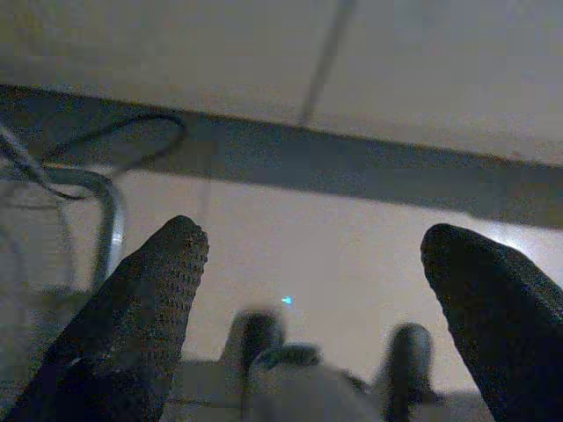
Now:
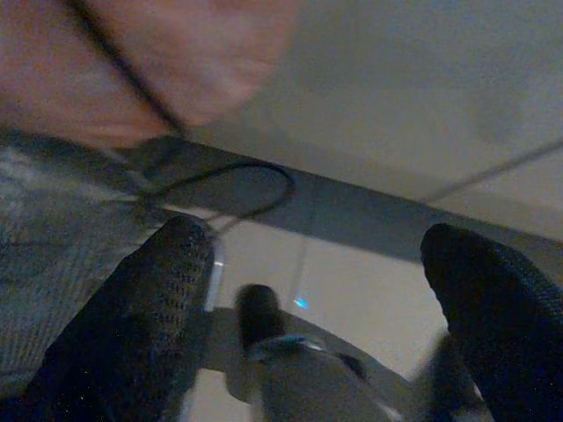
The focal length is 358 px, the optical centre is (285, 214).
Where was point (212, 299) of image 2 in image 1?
[118, 247]
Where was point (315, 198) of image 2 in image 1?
[209, 140]
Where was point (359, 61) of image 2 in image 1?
out of view
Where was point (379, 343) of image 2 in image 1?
[286, 268]
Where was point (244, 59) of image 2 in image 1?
out of view
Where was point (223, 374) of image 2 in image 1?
hidden
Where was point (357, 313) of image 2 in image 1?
[262, 243]
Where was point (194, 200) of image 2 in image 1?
[90, 156]
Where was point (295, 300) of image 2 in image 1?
hidden
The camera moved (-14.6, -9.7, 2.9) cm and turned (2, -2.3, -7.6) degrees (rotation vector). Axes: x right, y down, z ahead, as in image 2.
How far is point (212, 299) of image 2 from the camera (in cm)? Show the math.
In image 1: (118, 247)
Lens distortion: small
Without the rotation = (118, 247) rotated by (-2, 2.3, 7.6) degrees = (131, 238)
Shift in x = 131 - 212 = -81 px
Pixels from centre = 131 - 285 = -154 px
Depth = (focal length · move right - pixels from centre · move ahead) / shift = (358 · (-14.6) - (-154) · 2.9) / (-81) = (-5226.8 - (-446.6)) / (-81) = -4780.2 / (-81) = 59.0 cm
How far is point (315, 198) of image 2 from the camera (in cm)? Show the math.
In image 1: (209, 140)
Lens distortion: small
Without the rotation = (209, 140) rotated by (-2, 2.3, 7.6) degrees = (234, 145)
Shift in x = 234 - 315 = -81 px
Pixels from centre = 234 - 285 = -51 px
Depth = (focal length · move right - pixels from centre · move ahead) / shift = (358 · (-14.6) - (-51) · 2.9) / (-81) = (-5226.8 - (-147.9)) / (-81) = -5078.9 / (-81) = 62.7 cm
